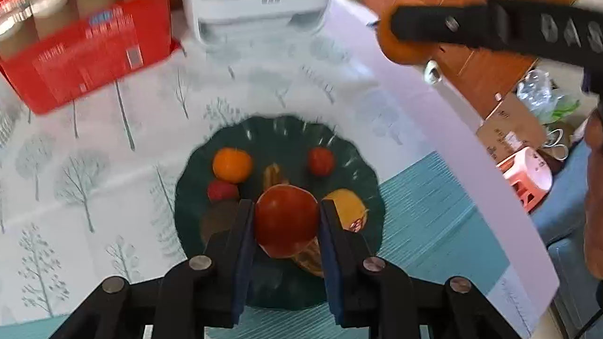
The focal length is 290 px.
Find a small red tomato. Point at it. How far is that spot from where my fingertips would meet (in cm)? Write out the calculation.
Where the fingertips would meet: at (281, 211), depth ≈ 13.1 cm
Small red tomato: at (321, 162), depth ≈ 34.7 cm
Ahead = object depth - fingertip depth = 34.7 - 13.1 = 21.6 cm
Right of the fingertips ≈ 4.8 cm
Down from the fingertips ≈ -0.3 cm
Straight-line distance = √(ahead² + right² + down²) = √(21.6² + 4.8² + (-0.3)²) = 22.1 cm
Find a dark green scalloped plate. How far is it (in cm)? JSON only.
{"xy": [282, 141], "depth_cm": 37.5}
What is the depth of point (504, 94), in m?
1.349
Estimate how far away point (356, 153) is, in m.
0.363
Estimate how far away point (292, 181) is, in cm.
35.1
